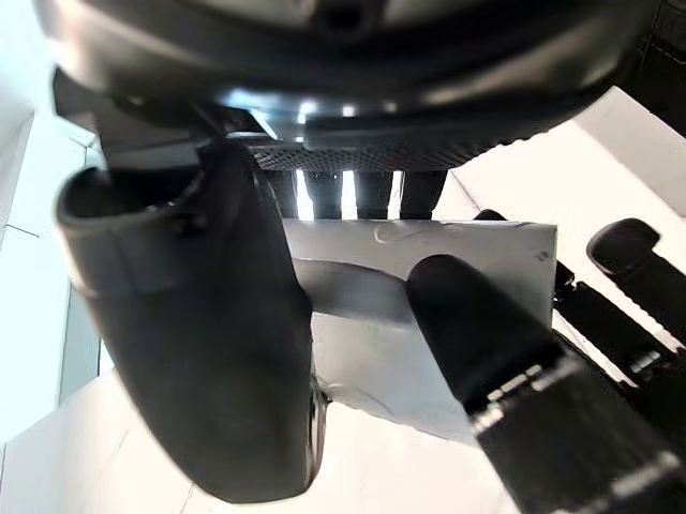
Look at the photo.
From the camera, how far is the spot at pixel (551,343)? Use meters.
0.06 m

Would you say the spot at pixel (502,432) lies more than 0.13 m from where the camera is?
No

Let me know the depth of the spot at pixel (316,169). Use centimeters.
9 cm

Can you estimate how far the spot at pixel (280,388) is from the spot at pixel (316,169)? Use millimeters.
57 mm

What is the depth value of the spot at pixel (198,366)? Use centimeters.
6 cm

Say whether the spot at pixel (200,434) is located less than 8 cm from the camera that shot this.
Yes

